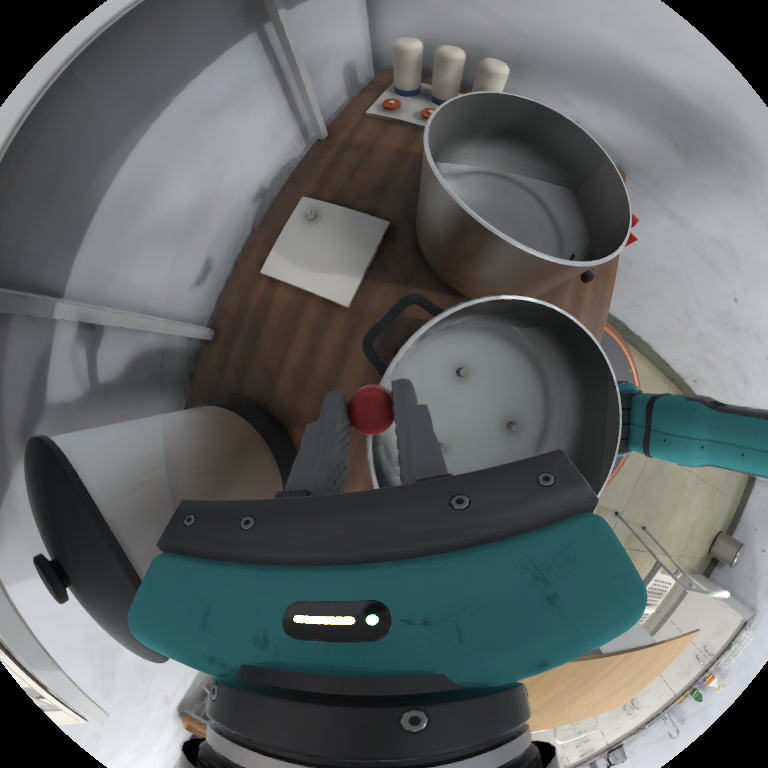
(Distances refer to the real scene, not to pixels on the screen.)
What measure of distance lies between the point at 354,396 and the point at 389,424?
0.022 m

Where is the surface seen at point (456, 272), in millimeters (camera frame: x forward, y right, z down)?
(314, 86, -133)

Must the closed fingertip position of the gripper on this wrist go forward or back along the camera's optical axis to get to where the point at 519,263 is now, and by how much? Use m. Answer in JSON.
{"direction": "forward", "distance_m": 0.067}

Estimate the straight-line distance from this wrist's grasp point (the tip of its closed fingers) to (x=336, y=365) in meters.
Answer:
0.241

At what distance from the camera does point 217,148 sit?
232 mm

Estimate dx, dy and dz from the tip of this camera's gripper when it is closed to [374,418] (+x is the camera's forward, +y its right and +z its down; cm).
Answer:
(-1.2, 0.2, 0.8)

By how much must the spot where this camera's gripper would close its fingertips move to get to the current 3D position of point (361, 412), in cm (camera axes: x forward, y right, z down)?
(-1.2, -0.4, 0.5)

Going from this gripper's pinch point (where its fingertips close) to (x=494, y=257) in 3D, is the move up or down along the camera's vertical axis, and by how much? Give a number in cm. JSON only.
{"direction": "up", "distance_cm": 12.5}

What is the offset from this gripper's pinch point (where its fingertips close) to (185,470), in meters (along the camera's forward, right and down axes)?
(0.031, -0.153, 0.061)

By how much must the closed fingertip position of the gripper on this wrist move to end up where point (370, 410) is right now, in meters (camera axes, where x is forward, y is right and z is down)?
(-0.012, 0.000, 0.004)

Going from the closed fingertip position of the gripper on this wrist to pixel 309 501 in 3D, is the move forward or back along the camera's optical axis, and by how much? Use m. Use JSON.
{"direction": "back", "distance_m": 0.089}

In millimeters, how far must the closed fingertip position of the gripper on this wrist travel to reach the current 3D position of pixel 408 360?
205

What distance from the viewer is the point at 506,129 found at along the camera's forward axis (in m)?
0.242

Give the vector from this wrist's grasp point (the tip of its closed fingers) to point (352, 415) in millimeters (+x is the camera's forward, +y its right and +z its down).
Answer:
(-11, -9, 7)

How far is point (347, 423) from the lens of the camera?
0.464ft

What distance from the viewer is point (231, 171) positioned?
0.281 m

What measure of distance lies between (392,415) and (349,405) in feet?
0.072

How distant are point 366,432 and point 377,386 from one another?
0.081 ft

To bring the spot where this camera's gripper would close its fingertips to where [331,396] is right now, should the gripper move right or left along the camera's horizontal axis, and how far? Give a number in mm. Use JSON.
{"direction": "left", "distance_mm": 20}

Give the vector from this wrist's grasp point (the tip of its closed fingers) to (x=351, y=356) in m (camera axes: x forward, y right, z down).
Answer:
(0.230, -0.037, -0.046)
